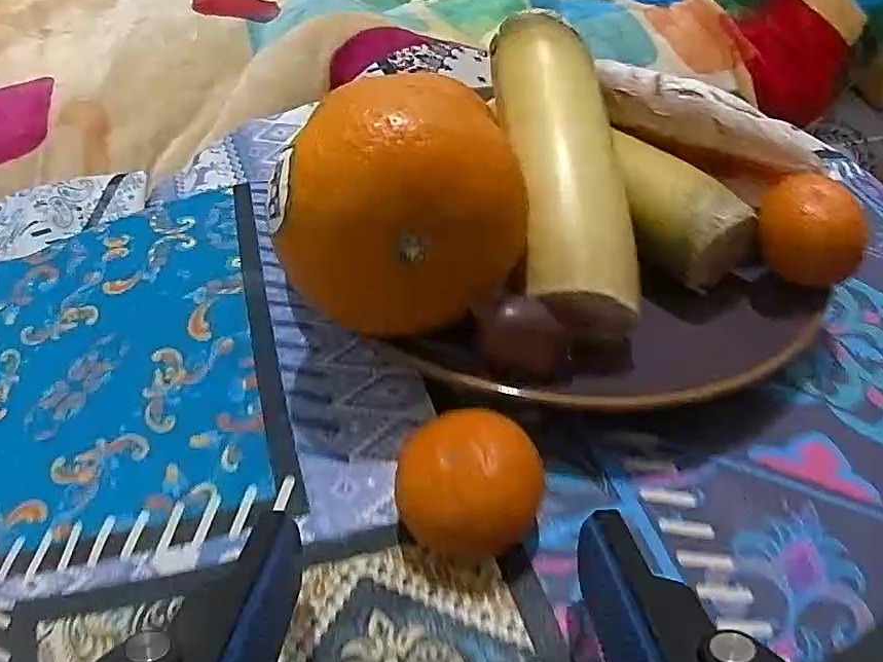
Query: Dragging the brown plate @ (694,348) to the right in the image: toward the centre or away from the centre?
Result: Away from the centre.
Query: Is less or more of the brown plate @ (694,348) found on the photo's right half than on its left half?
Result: More.
